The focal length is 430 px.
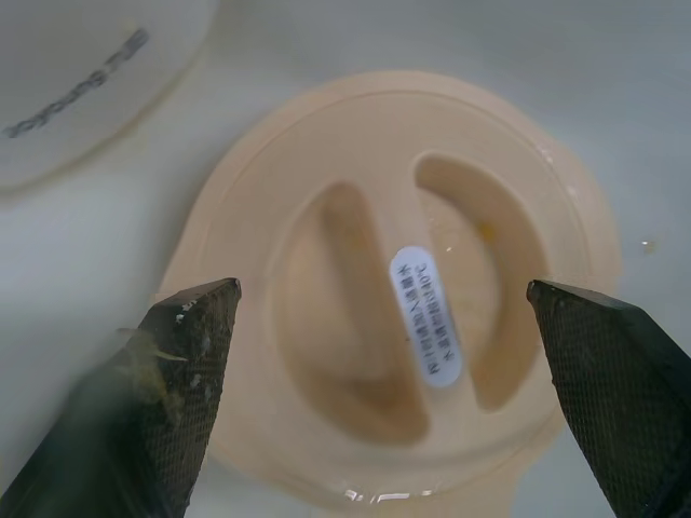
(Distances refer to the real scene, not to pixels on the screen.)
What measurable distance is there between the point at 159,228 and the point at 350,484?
0.264 feet

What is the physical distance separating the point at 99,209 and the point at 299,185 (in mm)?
52

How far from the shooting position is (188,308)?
71 mm

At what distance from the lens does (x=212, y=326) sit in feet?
0.26

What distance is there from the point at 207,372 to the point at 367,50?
9.7cm

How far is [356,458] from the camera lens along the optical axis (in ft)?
0.34

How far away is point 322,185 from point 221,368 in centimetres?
5.1

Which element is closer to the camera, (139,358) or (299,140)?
(139,358)

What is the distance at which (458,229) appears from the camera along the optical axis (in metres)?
0.13

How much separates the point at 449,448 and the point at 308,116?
0.09 meters

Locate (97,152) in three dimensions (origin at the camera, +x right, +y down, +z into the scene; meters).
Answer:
(-0.063, -0.028, 0.109)

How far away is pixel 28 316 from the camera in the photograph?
0.11 metres

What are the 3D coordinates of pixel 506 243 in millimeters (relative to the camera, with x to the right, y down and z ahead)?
(50, -5, 129)

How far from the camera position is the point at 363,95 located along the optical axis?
0.380 feet

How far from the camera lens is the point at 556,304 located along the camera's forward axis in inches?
3.50

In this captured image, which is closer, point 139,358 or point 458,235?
point 139,358

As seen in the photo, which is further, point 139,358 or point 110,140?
point 110,140

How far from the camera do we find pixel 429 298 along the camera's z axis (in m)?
0.11

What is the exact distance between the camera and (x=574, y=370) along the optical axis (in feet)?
0.27

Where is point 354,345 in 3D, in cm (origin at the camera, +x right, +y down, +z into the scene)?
(0.3, 2.4, 12.0)

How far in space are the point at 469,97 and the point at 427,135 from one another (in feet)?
0.07
